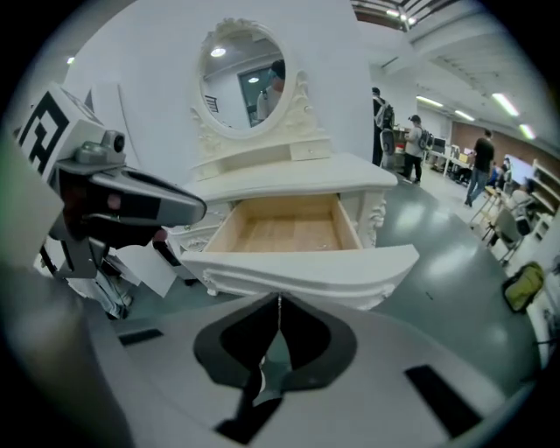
<question>The spot at pixel (165, 208) and the spot at pixel (331, 284): which one is nearer to the camera?
Options: the spot at pixel (331, 284) | the spot at pixel (165, 208)</question>
<answer>the spot at pixel (165, 208)</answer>
<question>Which object, the spot at pixel (221, 288) or the spot at pixel (294, 210), has more distance to the camera?
Options: the spot at pixel (221, 288) | the spot at pixel (294, 210)</question>
<answer>the spot at pixel (294, 210)</answer>
<question>At what distance from the camera does the spot at pixel (284, 232) appear?
Options: 9.6 in | 15.4 in | 24.6 in | 39.3 in</question>
<answer>15.4 in</answer>
<question>Say the depth of the spot at pixel (393, 271).
Options: 3.0 in | 5.1 in | 1.7 in</question>
<answer>5.1 in</answer>
